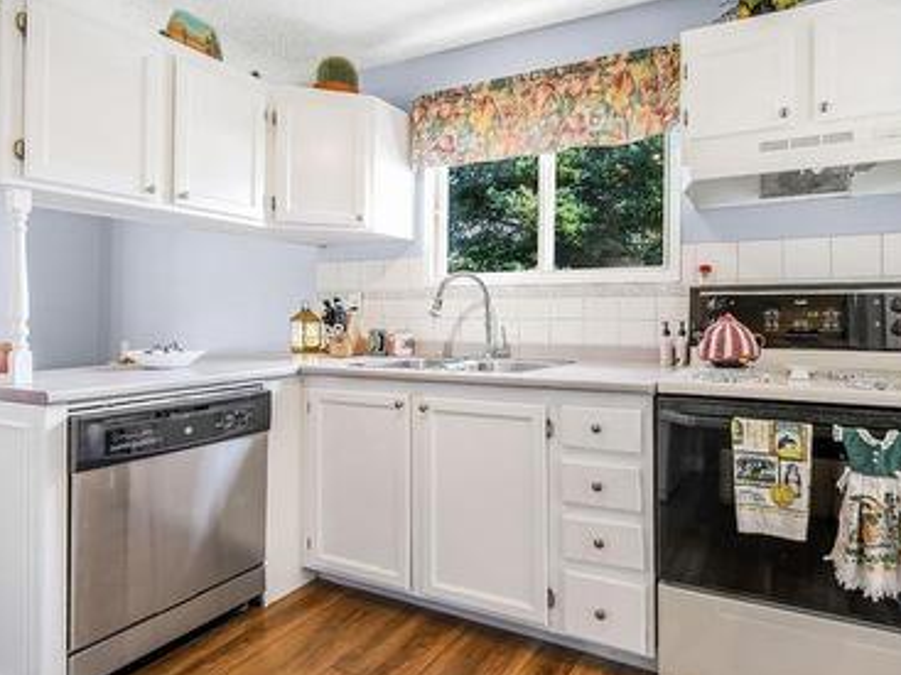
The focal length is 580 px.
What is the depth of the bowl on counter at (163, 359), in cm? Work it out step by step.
Edge pixels: (123, 356), (203, 356)
Physical span ≈ 29.4 cm
Span in pixels = 203 − 123 = 80 px
Distance = focal length × physical span ÷ span in pixels = 580 × 29.4 ÷ 80 = 213.2 cm
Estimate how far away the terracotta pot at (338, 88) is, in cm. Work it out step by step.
Edge pixels: (314, 84), (358, 89)
Physical span ≈ 20.0 cm
Span in pixels = √((358 − 314)² + (89 − 84)²) = 44 px
Distance = focal length × physical span ÷ span in pixels = 580 × 20.0 ÷ 44 = 263.6 cm
